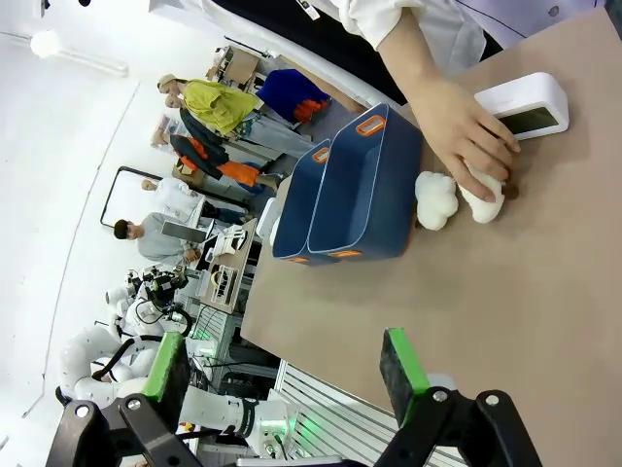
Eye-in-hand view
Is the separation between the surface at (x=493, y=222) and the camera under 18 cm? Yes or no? no
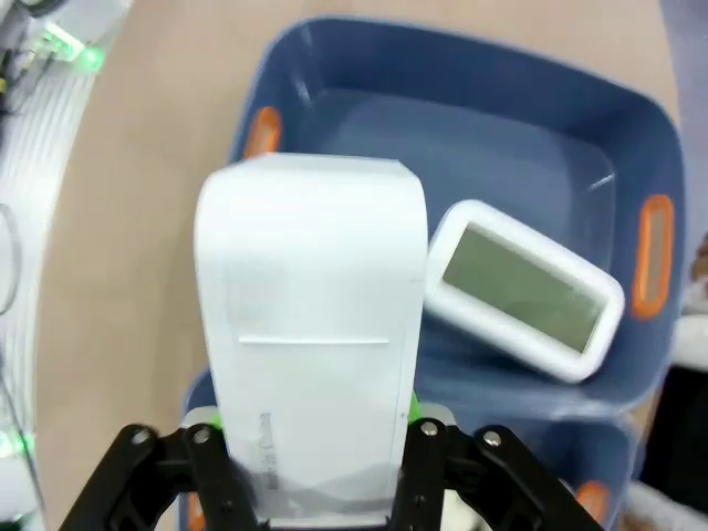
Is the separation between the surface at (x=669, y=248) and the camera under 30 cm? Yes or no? yes
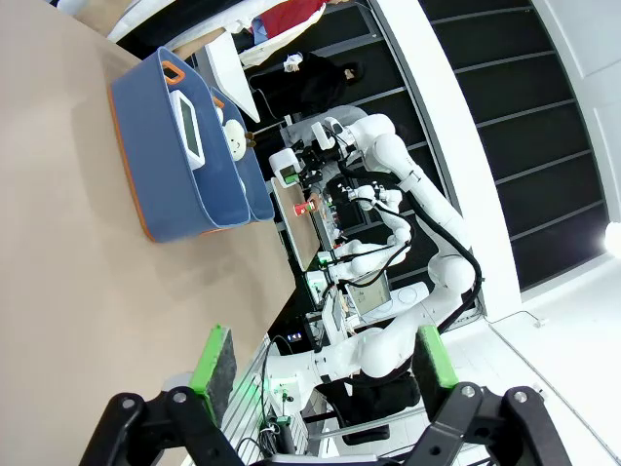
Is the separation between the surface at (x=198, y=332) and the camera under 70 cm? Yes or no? yes
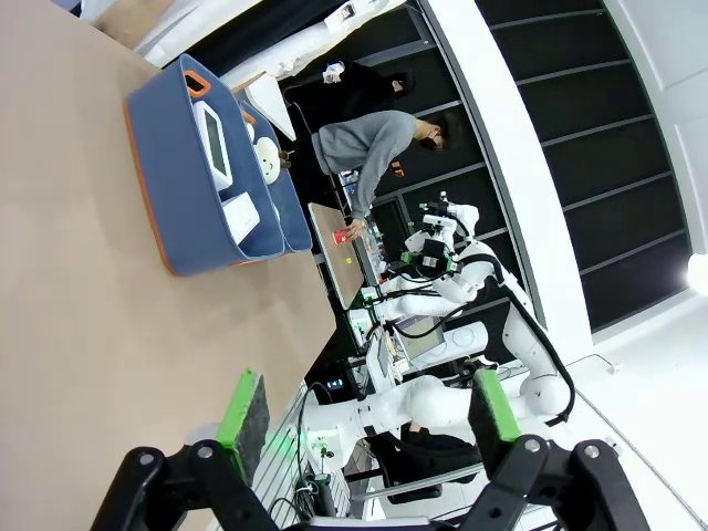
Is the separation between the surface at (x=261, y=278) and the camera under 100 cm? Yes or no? yes
